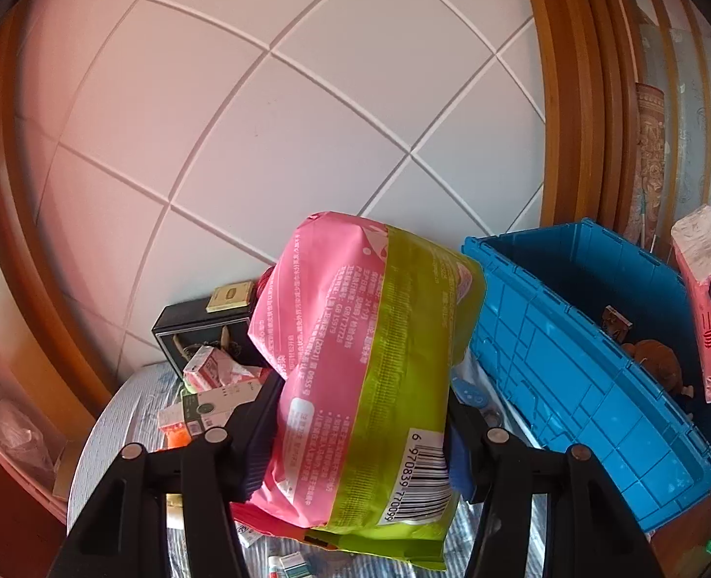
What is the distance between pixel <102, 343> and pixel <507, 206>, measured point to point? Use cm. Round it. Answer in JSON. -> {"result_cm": 121}
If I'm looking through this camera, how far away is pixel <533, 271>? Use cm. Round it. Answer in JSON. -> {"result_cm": 56}
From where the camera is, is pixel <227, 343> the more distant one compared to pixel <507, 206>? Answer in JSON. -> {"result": false}
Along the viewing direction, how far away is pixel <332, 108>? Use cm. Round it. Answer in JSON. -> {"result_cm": 53}
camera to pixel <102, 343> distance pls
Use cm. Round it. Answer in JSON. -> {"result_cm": 61}
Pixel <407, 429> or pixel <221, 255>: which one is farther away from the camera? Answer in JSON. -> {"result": "pixel <221, 255>"}
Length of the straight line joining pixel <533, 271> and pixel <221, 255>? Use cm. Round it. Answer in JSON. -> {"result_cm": 67}
